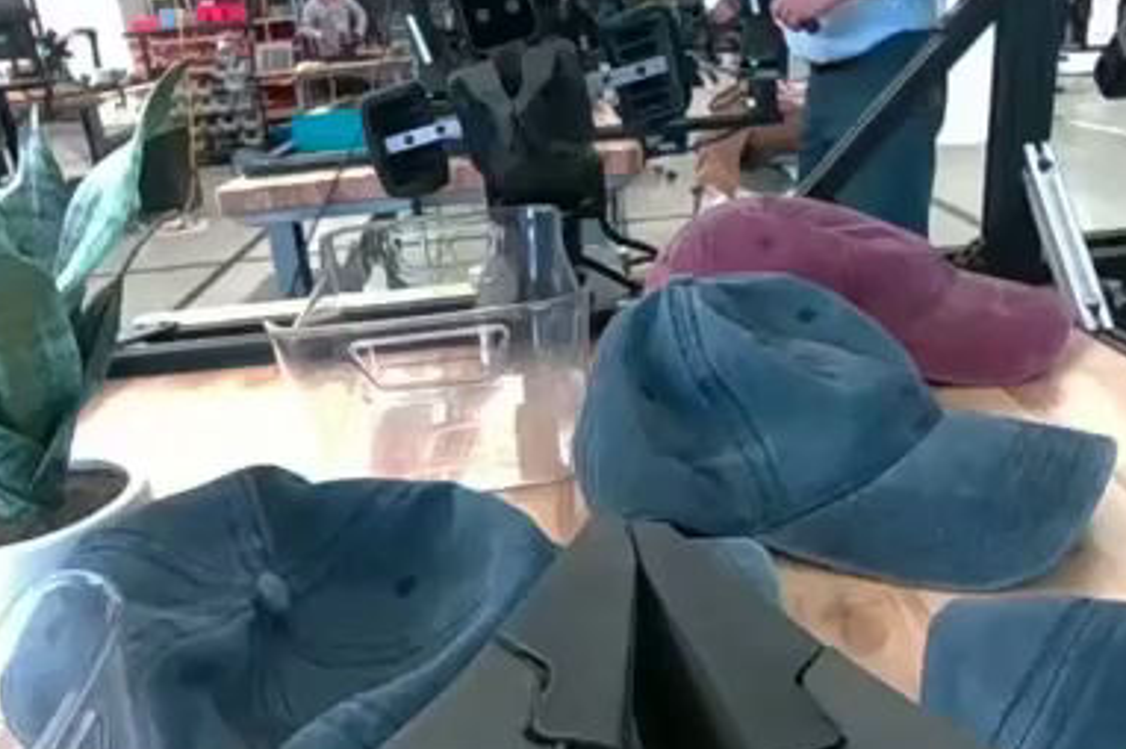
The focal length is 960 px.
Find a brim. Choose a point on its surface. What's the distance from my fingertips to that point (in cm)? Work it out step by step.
Where the fingertips would meet: pixel (646, 572), depth: about 11.0 cm
Brim: pixel (985, 340), depth: about 58.8 cm
Ahead = object depth - fingertip depth = 58.8 - 11.0 = 47.8 cm
Right of the fingertips: about 25.5 cm
Down from the fingertips: about -5.9 cm
Total distance = sqrt(ahead^2 + right^2 + down^2) = sqrt(47.8^2 + 25.5^2 + (-5.9)^2) = 54.5 cm
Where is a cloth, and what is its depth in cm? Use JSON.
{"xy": [1097, 682], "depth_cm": 26.3}
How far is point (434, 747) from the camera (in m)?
0.06
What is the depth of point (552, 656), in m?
0.07
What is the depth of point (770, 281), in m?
0.50
